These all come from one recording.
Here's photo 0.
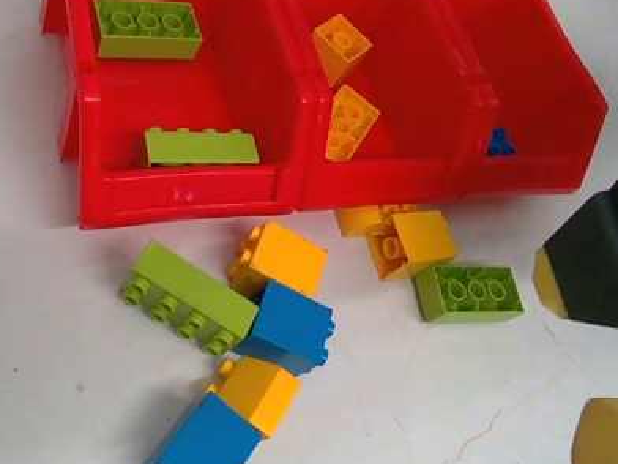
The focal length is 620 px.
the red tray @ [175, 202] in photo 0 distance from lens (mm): 306
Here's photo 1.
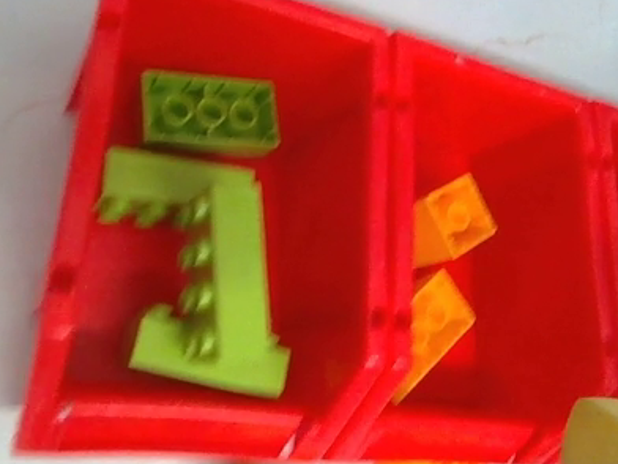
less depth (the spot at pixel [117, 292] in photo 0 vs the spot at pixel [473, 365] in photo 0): spot at pixel [117, 292] in photo 0
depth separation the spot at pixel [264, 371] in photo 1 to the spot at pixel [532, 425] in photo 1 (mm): 51
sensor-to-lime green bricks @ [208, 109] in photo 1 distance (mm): 281
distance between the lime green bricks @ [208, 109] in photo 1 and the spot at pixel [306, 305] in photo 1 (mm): 99
